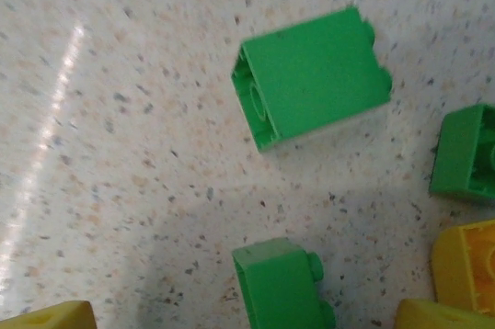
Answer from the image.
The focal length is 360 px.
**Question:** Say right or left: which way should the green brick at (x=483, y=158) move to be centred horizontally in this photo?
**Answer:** left

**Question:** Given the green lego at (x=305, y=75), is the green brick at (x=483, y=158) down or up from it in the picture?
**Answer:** down

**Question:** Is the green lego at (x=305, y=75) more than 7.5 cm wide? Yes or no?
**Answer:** no

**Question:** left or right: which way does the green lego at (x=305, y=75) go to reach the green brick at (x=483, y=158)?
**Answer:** right

